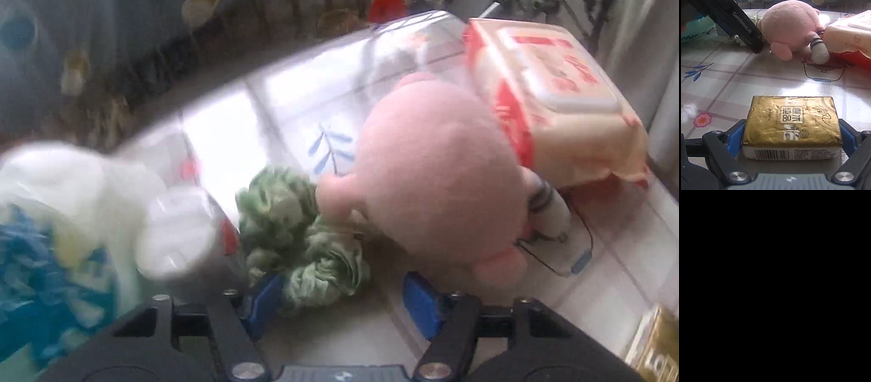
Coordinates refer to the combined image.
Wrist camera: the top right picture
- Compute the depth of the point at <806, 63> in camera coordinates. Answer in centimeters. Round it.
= 27
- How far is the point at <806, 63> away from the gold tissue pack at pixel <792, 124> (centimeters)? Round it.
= 16
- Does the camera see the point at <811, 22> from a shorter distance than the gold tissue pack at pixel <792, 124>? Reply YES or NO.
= NO
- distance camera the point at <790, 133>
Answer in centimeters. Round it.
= 12
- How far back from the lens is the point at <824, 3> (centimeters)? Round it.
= 127
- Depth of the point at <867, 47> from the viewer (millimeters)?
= 222
